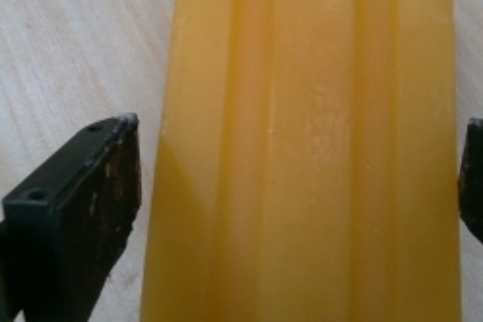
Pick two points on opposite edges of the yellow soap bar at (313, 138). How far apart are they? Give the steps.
Real size: about 6.7 cm
Edges: (160, 138), (456, 138)
Size in pixels = 456 - 160 = 296 px
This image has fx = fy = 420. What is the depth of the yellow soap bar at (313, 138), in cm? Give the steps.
Depth = focal length * real size / size in pixels = 420 * 6.7 / 296 = 9.5 cm
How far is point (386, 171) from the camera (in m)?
0.10
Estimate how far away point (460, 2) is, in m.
0.14
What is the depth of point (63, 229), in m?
0.06
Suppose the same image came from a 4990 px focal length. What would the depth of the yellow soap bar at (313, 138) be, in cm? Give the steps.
Depth = focal length * real size / size in pixels = 4990 * 6.7 / 296 = 112.9 cm
